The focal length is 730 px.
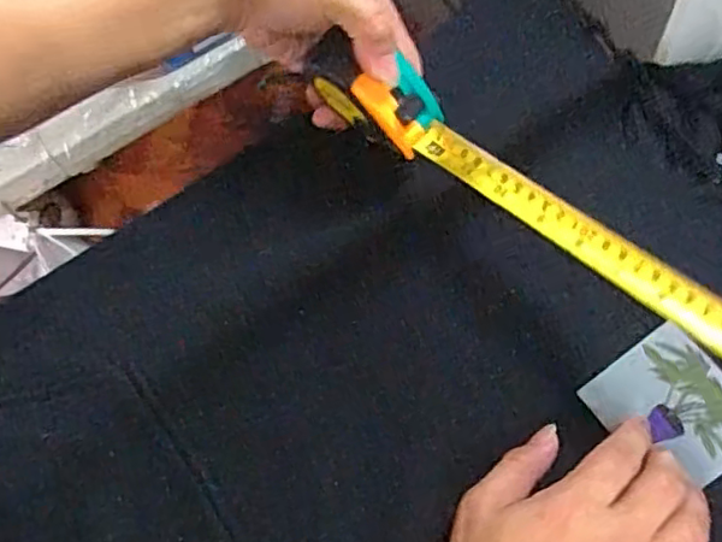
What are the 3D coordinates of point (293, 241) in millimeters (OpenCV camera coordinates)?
(-44, -19, 480)

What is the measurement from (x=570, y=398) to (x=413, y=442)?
0.322 ft

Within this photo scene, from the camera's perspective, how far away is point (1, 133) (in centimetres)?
38.1

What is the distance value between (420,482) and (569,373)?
4.33 inches

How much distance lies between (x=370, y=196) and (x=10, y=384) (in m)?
0.25

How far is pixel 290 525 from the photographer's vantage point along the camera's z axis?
43.5 cm

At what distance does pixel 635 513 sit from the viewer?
0.34m

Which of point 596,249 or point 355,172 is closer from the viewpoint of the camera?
point 596,249

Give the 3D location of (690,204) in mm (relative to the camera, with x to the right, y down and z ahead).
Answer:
(215, -44, 464)

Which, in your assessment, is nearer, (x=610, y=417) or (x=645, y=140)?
(x=610, y=417)

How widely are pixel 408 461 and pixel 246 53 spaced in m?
0.45

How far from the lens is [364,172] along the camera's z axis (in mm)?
471

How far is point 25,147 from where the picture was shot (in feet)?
2.27

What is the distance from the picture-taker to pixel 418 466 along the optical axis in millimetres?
437

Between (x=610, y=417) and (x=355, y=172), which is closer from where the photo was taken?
(x=610, y=417)

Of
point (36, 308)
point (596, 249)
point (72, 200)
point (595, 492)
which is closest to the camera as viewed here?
point (595, 492)

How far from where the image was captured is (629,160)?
48.3 cm

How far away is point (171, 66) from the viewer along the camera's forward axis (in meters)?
0.72

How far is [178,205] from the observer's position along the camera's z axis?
19.69 inches

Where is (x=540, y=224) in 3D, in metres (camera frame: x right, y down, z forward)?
(0.101, -0.026, 0.404)

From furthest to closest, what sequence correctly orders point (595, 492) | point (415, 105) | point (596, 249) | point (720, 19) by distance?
point (720, 19)
point (415, 105)
point (596, 249)
point (595, 492)

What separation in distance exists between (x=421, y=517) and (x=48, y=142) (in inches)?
19.29

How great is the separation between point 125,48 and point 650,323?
333 mm
